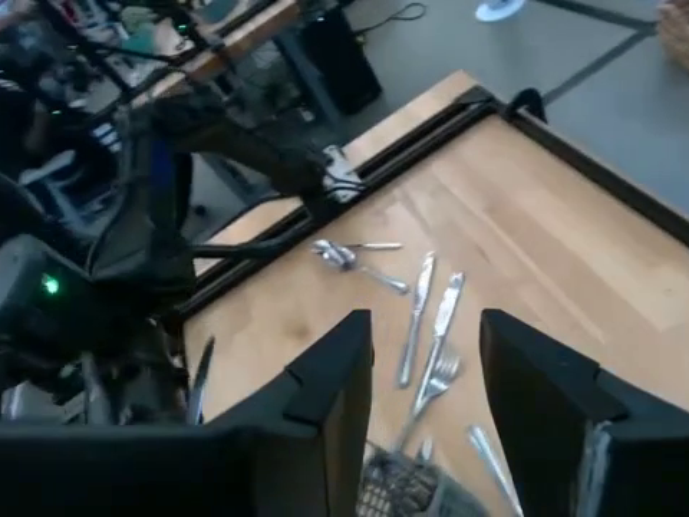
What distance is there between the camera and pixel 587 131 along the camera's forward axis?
72.53 inches

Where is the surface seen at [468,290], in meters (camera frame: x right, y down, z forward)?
(0.177, 0.045, 0.648)

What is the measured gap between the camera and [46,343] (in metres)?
0.30

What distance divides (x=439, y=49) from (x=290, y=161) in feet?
7.92

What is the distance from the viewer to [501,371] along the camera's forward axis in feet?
0.29

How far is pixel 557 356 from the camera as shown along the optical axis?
7.7cm

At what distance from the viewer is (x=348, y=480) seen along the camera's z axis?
7.6 cm

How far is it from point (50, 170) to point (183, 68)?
85.7 centimetres

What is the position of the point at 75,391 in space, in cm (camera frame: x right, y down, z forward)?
(-52.1, 25.9, 95.2)

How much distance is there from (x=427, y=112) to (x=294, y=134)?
1833 mm

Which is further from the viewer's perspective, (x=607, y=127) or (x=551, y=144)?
(x=607, y=127)

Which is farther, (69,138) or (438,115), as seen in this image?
(69,138)

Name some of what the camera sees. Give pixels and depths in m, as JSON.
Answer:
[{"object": "fork", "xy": [437, 384], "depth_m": 0.587}]

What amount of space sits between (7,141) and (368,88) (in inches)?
69.68

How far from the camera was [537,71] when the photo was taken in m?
2.22

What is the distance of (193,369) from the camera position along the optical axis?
83.7cm

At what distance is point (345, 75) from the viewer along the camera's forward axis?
8.582ft

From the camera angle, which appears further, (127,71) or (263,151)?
(127,71)
